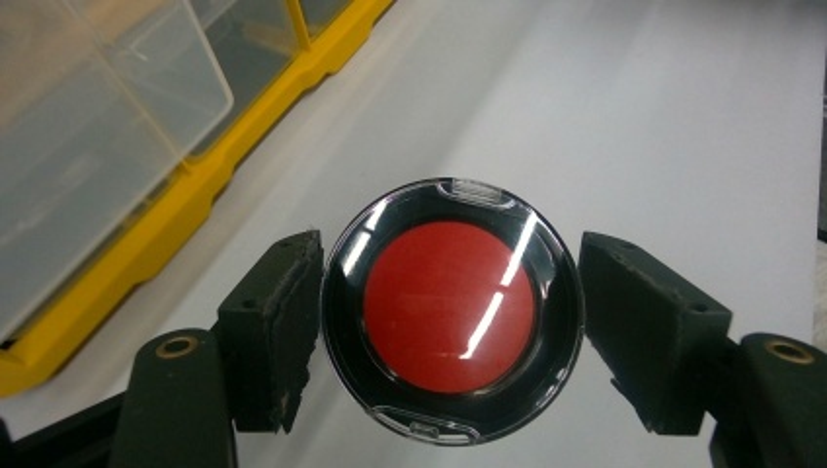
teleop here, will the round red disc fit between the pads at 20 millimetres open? nope
